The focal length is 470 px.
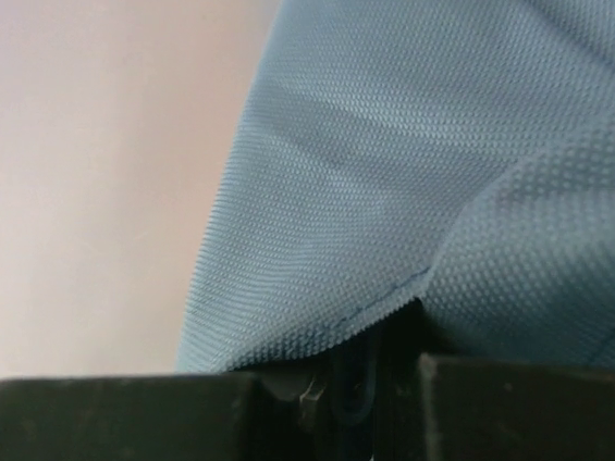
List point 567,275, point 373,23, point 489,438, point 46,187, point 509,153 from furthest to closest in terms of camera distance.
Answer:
point 46,187
point 373,23
point 509,153
point 567,275
point 489,438

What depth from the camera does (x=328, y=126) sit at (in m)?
0.12

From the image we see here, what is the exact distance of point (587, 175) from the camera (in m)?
0.08

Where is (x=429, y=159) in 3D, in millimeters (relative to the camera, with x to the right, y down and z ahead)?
(29, -17, 108)

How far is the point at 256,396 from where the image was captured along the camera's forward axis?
4.2 centimetres

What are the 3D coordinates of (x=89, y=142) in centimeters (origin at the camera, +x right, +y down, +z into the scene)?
(-27.0, -11.0, 61.6)

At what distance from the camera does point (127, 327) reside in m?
0.65

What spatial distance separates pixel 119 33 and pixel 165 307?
36.1 cm

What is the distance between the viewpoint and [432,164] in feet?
0.35

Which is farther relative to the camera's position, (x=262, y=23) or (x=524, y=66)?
(x=262, y=23)

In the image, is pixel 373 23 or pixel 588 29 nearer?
pixel 588 29

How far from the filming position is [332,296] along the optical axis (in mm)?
82

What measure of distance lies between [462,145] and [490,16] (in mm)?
36

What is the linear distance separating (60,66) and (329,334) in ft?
2.08

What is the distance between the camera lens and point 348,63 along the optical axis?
12.7 cm

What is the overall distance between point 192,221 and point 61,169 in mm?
167

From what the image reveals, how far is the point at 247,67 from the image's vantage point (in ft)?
2.20
